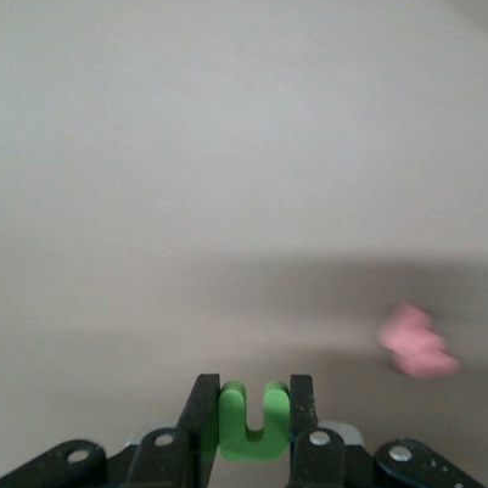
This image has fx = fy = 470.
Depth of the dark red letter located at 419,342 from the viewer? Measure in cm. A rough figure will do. 24 centimetres.
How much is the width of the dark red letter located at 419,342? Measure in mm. 27 millimetres.
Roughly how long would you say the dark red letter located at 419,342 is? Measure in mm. 42 millimetres.
